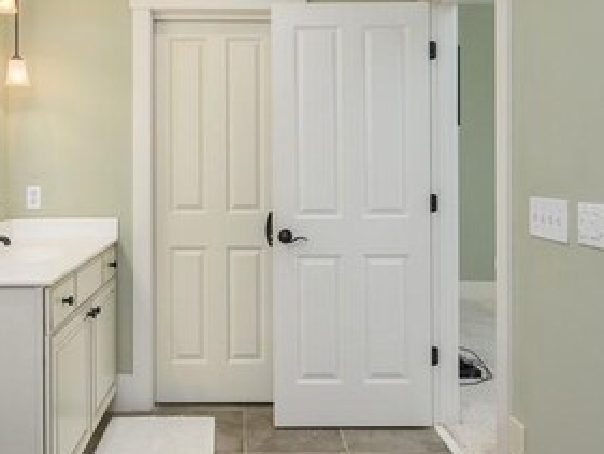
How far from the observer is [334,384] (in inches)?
118

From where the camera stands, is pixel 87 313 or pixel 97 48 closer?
pixel 87 313

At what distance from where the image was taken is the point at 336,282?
116 inches

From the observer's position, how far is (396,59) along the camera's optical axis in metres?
2.86

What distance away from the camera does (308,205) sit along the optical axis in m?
2.90

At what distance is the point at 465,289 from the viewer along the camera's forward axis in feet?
18.6

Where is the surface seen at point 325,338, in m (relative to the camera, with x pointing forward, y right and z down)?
(2.97, 0.10, 0.52)

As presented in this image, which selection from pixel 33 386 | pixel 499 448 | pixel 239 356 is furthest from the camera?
pixel 239 356

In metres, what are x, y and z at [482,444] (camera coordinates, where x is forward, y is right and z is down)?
(2.90, 0.79, 0.96)

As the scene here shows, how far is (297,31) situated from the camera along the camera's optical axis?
9.21 ft

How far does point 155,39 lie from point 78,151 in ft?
2.38

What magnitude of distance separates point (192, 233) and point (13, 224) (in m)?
0.92

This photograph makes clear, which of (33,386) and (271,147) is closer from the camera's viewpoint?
(33,386)

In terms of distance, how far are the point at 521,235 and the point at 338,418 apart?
4.67 ft

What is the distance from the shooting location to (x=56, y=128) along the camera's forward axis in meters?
2.94

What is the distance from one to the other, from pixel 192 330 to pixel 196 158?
36.6 inches

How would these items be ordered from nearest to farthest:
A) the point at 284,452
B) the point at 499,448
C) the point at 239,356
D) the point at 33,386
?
the point at 33,386 → the point at 499,448 → the point at 284,452 → the point at 239,356

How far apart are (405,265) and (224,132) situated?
1.15 m

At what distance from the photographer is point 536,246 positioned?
1948 millimetres

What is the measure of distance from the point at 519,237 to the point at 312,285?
114 centimetres

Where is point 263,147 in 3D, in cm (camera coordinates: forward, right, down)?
(318, -22, -44)

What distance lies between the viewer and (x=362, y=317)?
117 inches
